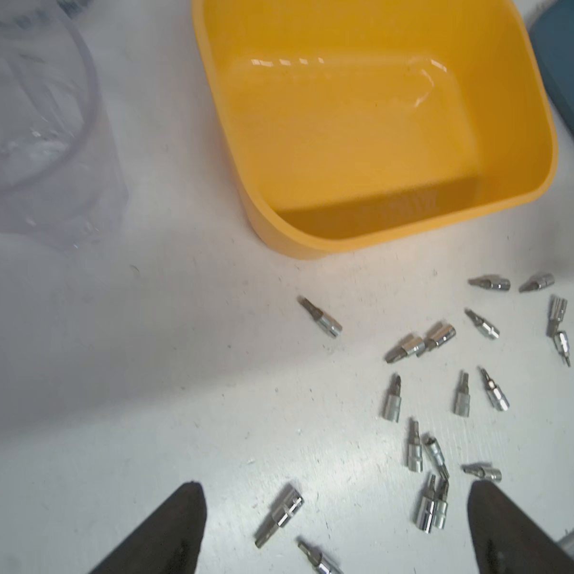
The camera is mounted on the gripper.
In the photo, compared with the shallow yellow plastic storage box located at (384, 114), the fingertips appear lower.
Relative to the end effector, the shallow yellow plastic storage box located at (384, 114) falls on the right.
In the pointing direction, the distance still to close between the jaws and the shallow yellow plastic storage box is 26 cm.
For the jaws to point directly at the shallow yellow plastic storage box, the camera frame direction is up.
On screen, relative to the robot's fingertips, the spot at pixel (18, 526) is lower.
